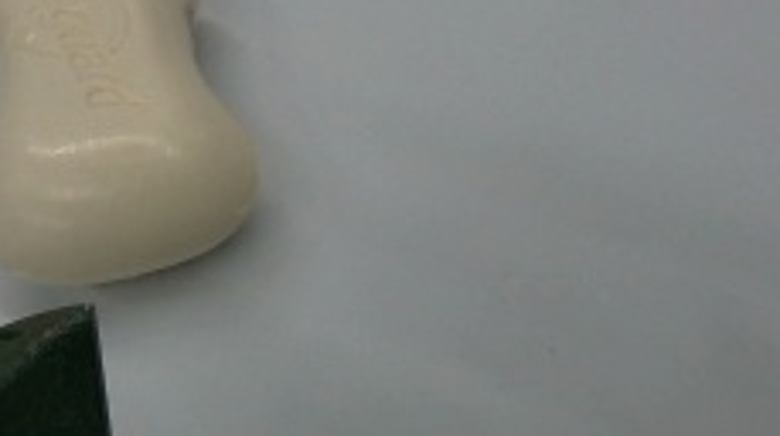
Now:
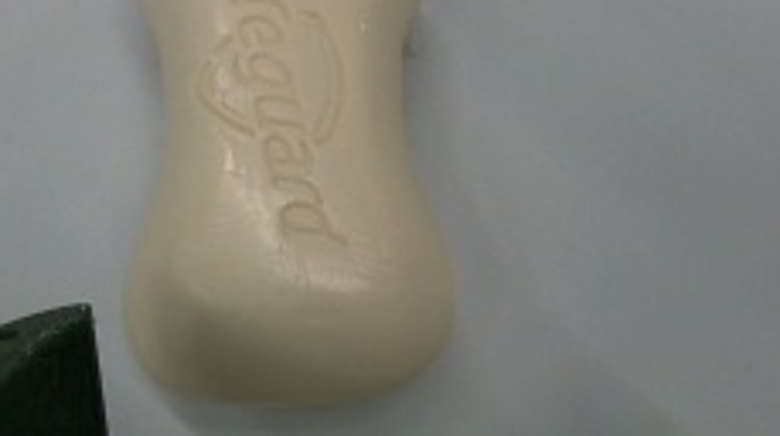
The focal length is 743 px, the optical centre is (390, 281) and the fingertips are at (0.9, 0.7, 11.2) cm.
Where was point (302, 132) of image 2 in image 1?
[98, 48]
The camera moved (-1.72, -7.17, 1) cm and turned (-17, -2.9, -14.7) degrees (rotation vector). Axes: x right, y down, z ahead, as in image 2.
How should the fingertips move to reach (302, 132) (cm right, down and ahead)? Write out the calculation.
In image 1: (98, 48)
Lens distortion: small
With the camera's turn undone = (98, 48) rotated by (17, 2.9, 14.7) degrees = (204, -296)
Shift in y = -296 - 132 = -428 px
Pixels from centre = -296 - 281 = -577 px
Depth = (focal length * move down - pixels from centre * move ahead) / shift = (743 * (-7.17) - (-577) * 1) / (-428) = (-5327.31 - (-577)) / (-428) = -4750.31 / (-428) = 11.1 cm
Right of the camera = (x - centre x) * depth / focal length = (302 - 390) * 11.1 / 743 = -1.3 cm
Down from the camera = (y - centre y) * depth / focal length = (132 - 281) * 11.1 / 743 = -2.2 cm
From the fingertips = (right, down, depth) - fingertips = (-1.3, -2.2, 11.1) - (0.9, 0.7, 11.2) = (-2.2, -2.9, -0.1) cm
Between the fingers? no
